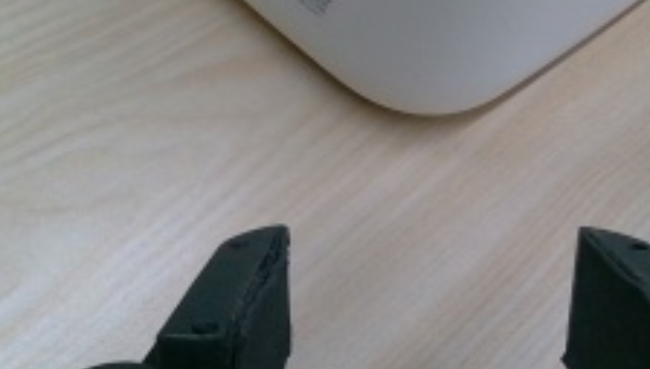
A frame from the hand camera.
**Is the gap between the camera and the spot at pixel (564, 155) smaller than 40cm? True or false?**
True.

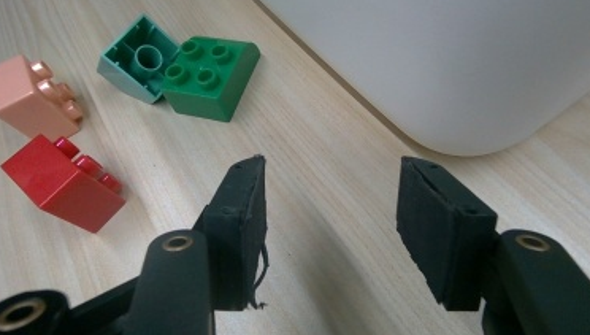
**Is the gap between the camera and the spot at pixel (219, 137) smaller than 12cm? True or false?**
False.

